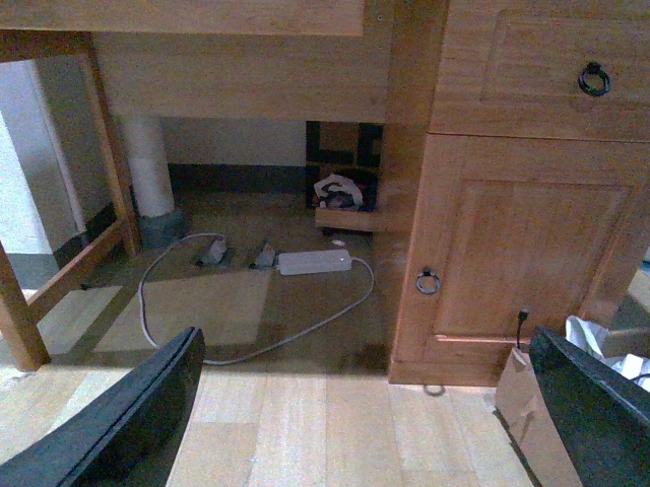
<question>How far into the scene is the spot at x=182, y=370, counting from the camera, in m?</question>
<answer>0.087 meters</answer>
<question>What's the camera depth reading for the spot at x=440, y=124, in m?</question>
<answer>0.566 meters</answer>
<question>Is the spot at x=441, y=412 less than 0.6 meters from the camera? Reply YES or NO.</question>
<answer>NO</answer>
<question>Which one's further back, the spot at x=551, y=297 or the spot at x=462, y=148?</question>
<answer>the spot at x=551, y=297</answer>
